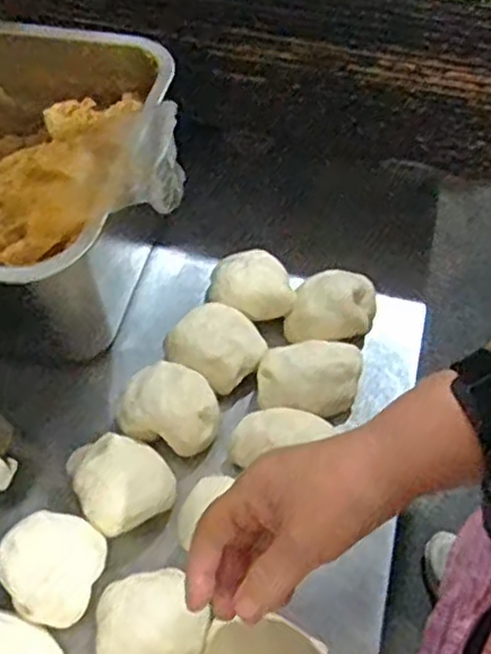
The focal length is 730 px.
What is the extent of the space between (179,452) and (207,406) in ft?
0.130

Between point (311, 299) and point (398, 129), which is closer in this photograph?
point (311, 299)

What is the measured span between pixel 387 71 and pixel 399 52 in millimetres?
25

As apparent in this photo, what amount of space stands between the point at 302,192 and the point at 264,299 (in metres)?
0.211

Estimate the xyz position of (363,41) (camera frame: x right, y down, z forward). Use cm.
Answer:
(10.0, -24.2, 59.8)

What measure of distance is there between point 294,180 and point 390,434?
1.480 ft

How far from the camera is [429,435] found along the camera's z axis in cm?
36.4

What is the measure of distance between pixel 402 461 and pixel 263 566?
88 millimetres

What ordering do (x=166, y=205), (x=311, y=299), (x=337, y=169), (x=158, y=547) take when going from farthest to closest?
(x=337, y=169), (x=311, y=299), (x=158, y=547), (x=166, y=205)

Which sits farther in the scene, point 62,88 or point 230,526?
point 62,88

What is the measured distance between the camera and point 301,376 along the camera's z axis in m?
0.557

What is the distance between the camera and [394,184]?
74.1cm

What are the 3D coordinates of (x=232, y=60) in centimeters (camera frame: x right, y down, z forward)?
(-1.2, -24.9, 67.1)

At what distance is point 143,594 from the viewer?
489mm

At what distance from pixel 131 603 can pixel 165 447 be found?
11.5 centimetres

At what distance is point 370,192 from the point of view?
758 mm

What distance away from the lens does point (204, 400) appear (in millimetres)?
567

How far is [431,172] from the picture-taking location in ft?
2.329

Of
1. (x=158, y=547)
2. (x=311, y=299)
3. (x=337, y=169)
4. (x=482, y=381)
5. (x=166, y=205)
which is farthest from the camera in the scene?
(x=337, y=169)

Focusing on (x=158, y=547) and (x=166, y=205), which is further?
(x=158, y=547)

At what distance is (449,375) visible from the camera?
376 millimetres

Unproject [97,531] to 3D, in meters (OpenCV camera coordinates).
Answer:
(-0.099, 0.139, 0.529)

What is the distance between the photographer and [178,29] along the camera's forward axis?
662 millimetres
